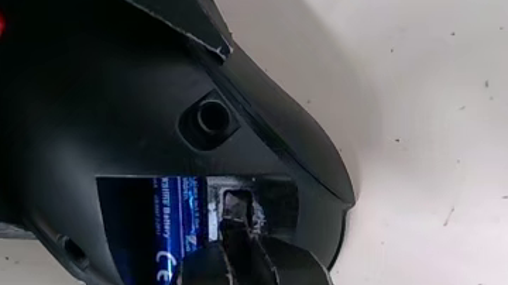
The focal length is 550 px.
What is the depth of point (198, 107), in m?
0.099
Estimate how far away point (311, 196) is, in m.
0.107
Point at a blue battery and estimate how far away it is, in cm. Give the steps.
Pixel: (181, 219)
Edges: (155, 237), (203, 236)
Span in pixels = sqrt((203 - 155)**2 + (237 - 236)**2) = 48 px
Real span ~ 1.0 cm
Distance from the camera = focal length * real span / span in pixels = 550 * 1.0 / 48 = 11.5 cm
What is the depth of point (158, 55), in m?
0.098
